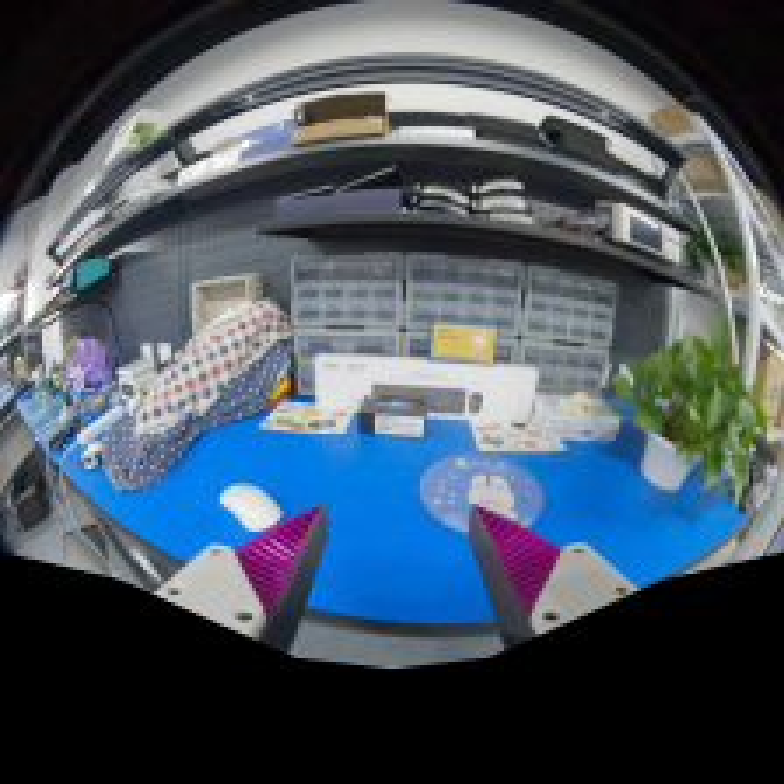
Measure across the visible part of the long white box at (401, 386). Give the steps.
Real span ~ 53.3 cm
Edges: (315, 380), (535, 396)
Apparent span = sqrt((535 - 315)**2 + (396 - 380)**2) = 221 px
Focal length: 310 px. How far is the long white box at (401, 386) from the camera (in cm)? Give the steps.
Depth = focal length * real span / apparent span = 310 * 53.3 / 221 = 74.8 cm
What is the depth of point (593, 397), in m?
0.727
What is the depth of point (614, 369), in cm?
82.7
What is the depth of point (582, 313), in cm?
65.2
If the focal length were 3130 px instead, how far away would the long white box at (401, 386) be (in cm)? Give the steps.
Depth = focal length * real span / apparent span = 3130 * 53.3 / 221 = 754.9 cm
